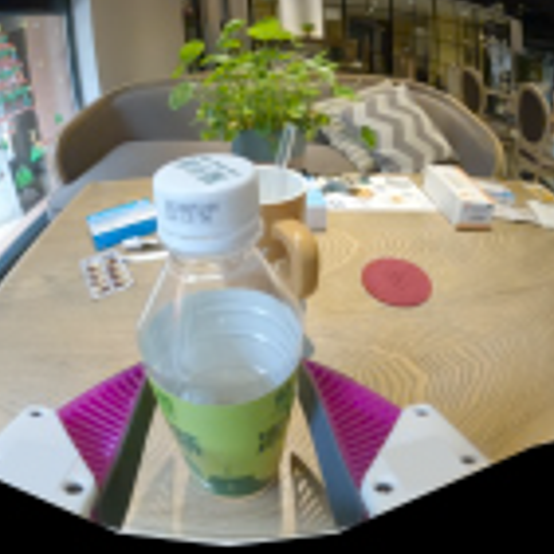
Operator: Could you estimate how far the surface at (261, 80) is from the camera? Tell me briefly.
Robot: About 45.7 cm from the camera.
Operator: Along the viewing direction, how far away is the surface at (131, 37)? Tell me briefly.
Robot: It's about 167.9 cm away.
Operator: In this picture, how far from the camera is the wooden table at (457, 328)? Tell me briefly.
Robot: Roughly 33.4 cm.
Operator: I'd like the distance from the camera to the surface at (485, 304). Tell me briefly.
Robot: Roughly 36.0 cm.
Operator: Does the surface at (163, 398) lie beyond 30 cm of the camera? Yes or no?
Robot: No.
